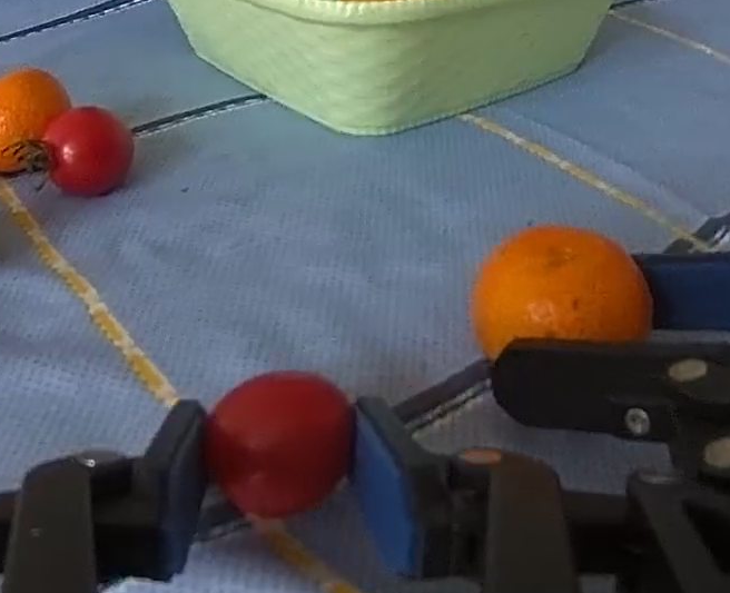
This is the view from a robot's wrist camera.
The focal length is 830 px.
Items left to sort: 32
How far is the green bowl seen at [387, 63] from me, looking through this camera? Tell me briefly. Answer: The green bowl seen at [387, 63] sits about 10.1 in away.
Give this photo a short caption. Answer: Gripper holding a small red tomato
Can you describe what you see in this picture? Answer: A gripper holds a small red tomato-like item above a blue cloth with yellow and dark lines, with orange citrus fruits, another red tomato and a pale green container nearby.
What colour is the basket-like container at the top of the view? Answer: Pale green
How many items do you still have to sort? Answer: 32 items
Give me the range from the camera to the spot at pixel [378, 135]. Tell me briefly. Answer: Depth: 11.1 in.
